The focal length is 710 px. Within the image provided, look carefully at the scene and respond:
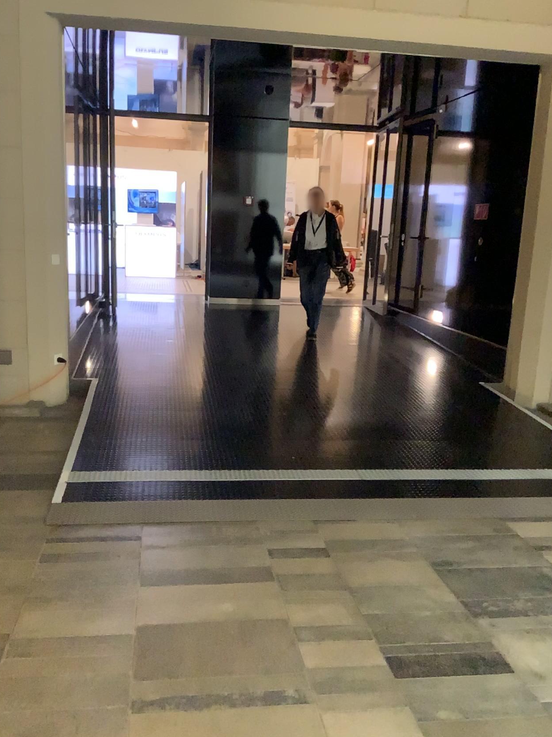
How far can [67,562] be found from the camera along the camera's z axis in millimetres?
3162

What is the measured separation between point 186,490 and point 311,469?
0.83m

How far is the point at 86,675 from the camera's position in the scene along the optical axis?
7.80ft

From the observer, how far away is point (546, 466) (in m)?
4.67

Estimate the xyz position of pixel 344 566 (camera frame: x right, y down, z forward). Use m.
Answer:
(0.32, 0.92, 3.27)

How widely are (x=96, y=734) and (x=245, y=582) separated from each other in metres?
1.05

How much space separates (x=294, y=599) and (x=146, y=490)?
4.51 ft

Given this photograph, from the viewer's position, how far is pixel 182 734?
2.13 m

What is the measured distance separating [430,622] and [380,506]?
1215 mm

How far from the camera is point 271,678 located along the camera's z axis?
2413mm

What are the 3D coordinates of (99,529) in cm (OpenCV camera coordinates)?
(-88, 81, 352)

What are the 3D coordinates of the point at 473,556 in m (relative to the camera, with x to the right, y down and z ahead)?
(0.96, 0.91, 3.44)

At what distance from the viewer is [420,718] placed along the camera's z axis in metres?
2.26

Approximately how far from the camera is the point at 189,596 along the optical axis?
2.93 m

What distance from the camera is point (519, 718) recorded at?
90.1 inches

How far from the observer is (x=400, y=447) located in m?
4.87

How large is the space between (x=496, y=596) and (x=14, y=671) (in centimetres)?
197
